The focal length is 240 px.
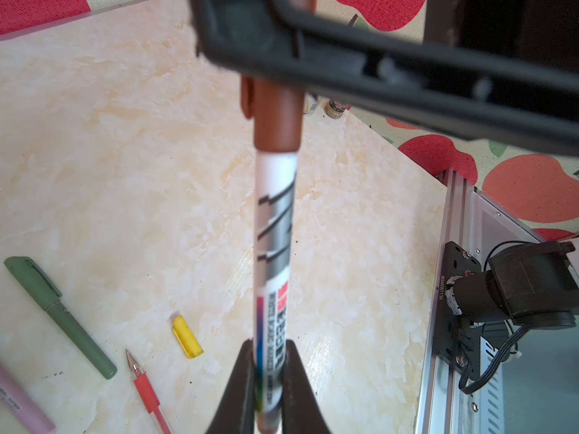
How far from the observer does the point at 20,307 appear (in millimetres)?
199

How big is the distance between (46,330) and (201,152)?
25.2cm

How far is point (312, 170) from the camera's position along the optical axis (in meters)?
0.420

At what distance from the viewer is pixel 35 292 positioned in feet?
0.652

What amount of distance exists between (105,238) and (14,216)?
0.087m

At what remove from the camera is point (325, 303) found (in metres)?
0.326

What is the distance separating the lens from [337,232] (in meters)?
0.385

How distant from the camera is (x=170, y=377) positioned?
0.226m

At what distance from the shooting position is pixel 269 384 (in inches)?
3.15

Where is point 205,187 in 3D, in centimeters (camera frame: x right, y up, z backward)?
(-11.7, 3.9, -32.5)

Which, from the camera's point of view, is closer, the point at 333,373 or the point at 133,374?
the point at 133,374

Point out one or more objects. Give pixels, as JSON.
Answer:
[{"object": "brown pen cap", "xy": [276, 120]}]

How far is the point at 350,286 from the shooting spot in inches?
13.85

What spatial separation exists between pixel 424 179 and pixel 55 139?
0.631 meters

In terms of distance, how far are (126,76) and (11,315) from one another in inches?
12.78

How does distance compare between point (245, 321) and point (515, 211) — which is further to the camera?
point (515, 211)

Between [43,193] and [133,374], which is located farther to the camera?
[43,193]

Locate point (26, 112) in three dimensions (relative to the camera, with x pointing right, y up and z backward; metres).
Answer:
(-0.325, 0.121, -0.268)
